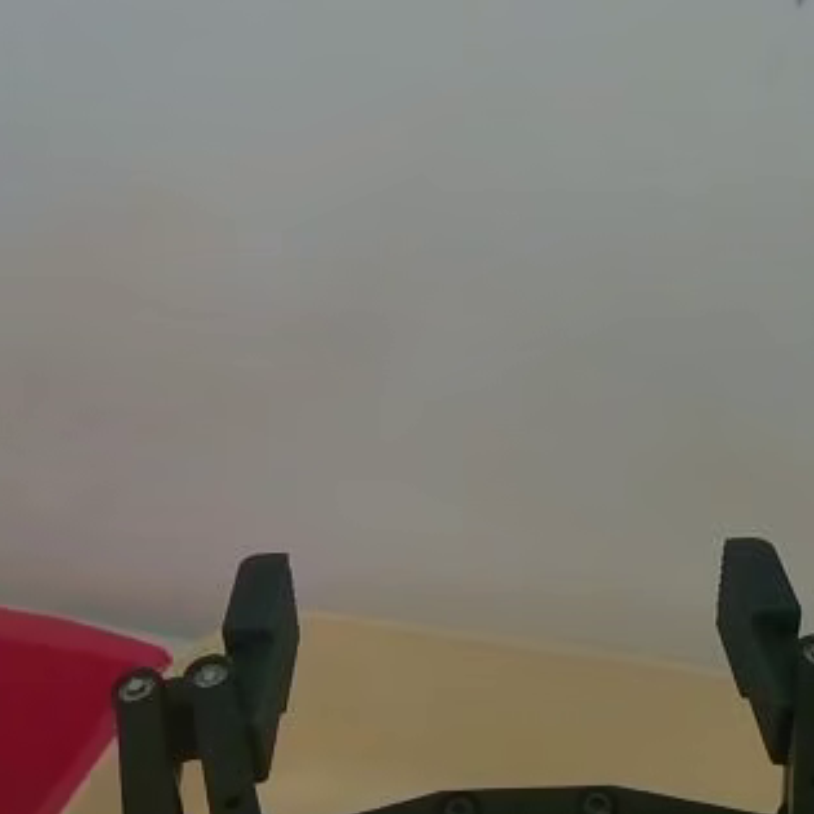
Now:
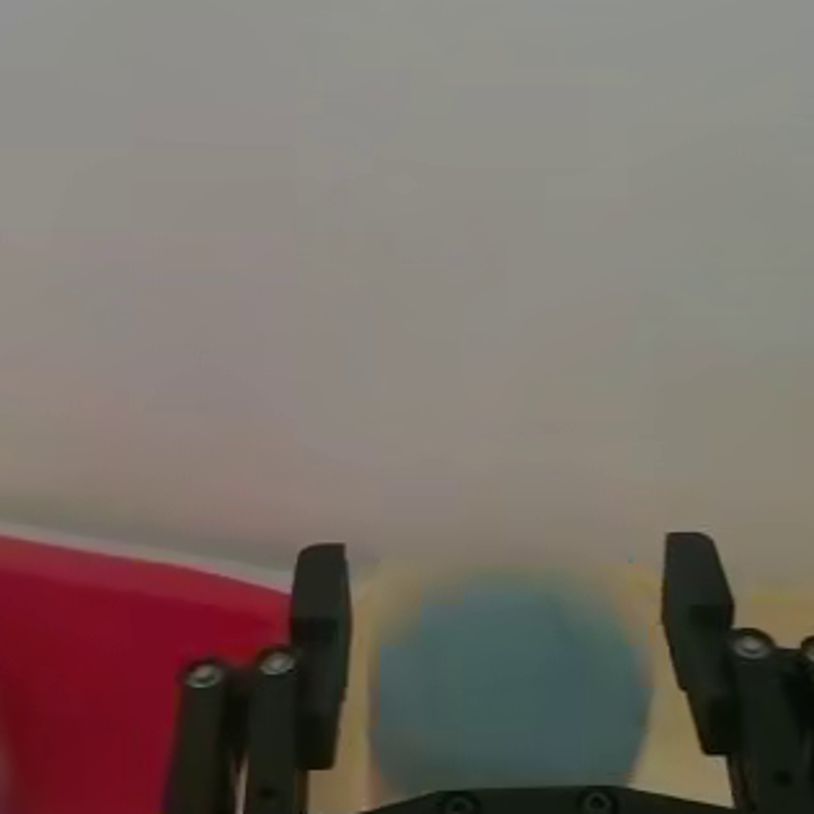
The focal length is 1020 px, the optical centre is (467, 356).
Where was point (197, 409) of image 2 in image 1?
[92, 483]
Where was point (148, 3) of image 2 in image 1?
[71, 134]
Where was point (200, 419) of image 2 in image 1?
[94, 492]
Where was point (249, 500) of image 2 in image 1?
[134, 568]
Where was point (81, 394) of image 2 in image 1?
out of view
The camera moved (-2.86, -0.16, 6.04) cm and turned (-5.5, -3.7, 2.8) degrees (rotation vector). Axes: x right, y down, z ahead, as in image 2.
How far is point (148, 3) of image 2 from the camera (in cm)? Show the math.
Match in image 1: (71, 134)
Lens distortion: small
Without the rotation = (71, 134) rotated by (5.5, 3.7, -2.8) degrees = (124, 54)
Disparity in y = 54 - 3 = 51 px
Pixels from centre = 54 - 356 = -302 px
Depth = (focal length · move down - pixels from centre · move ahead) / disparity = (1020 · (-0.16) - (-302) · 6.04) / 51 = (-163.2 - (-1824.08)) / 51 = 1660.88 / 51 = 32.6 cm
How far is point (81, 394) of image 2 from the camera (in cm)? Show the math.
Match in image 1: out of view, so can't triangulate
Estimated depth ≈ 42.8 cm
